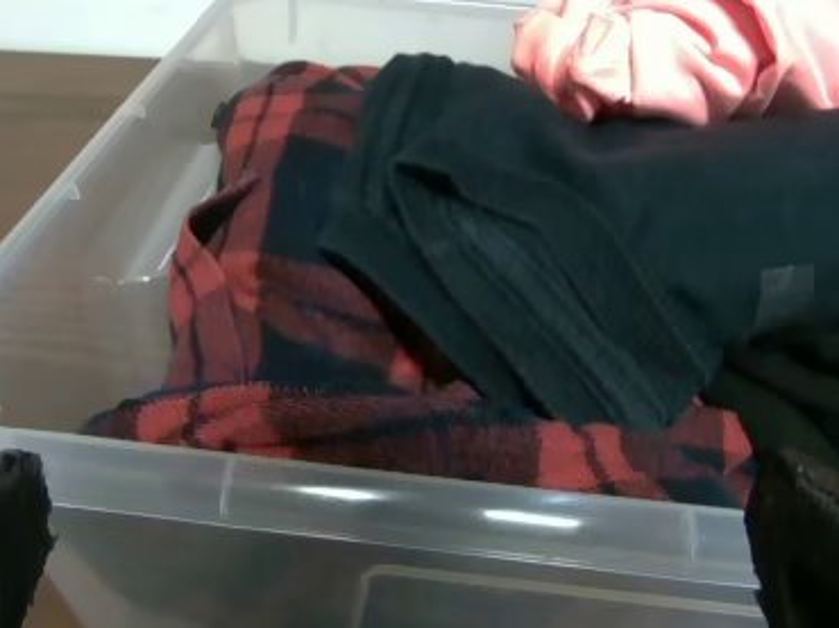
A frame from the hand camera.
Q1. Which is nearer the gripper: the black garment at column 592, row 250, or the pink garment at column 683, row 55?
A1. the black garment

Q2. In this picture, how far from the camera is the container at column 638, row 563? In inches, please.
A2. 5.0 inches

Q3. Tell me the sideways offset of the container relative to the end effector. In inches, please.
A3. right 1.8 inches

